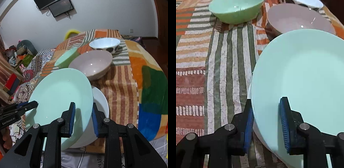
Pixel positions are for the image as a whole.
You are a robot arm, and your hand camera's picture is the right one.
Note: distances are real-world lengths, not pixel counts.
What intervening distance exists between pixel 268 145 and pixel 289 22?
27.7 centimetres

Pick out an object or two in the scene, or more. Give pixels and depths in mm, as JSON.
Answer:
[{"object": "green bowl", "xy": [237, 3], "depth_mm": 309}, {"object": "striped patchwork cloth", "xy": [183, 59], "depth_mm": 235}, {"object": "pinkish-grey bowl", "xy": [298, 20], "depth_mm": 286}, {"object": "mint green plate", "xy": [317, 76], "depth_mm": 141}]

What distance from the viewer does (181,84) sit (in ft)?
0.701

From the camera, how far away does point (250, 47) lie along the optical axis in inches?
9.64

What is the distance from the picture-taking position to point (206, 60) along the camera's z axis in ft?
0.780

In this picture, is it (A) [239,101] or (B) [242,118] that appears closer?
(B) [242,118]

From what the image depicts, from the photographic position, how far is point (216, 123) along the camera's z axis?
7.75 inches

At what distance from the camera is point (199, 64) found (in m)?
0.233

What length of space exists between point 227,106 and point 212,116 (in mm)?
31

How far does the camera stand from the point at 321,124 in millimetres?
124

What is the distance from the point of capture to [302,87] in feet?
0.436

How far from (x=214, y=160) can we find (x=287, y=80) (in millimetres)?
99

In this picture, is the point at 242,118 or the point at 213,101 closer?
the point at 242,118

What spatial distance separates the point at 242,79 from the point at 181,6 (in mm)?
341

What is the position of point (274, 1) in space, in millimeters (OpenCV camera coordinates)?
(41, -246, 335)

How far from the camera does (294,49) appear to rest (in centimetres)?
13.9

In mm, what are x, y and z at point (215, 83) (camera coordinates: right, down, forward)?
(-79, 0, 224)

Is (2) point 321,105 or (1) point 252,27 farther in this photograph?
(1) point 252,27
